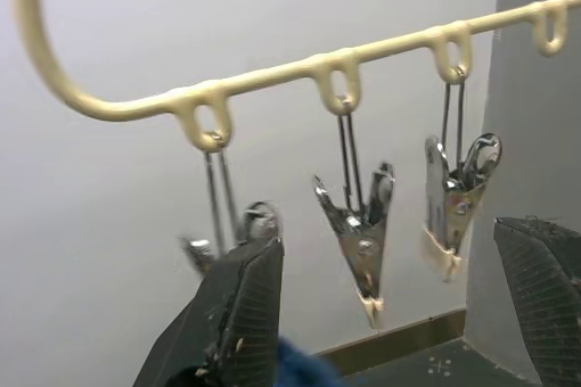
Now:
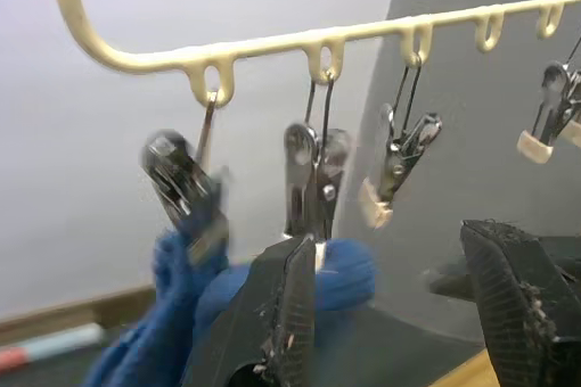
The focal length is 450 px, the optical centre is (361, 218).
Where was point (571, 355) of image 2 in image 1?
on the gripper
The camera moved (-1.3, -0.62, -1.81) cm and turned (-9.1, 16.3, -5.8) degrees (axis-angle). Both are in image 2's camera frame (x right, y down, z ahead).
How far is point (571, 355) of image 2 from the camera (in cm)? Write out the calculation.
In image 1: it moves with the camera, so can't triangulate
Estimated depth ≈ 6.5 cm
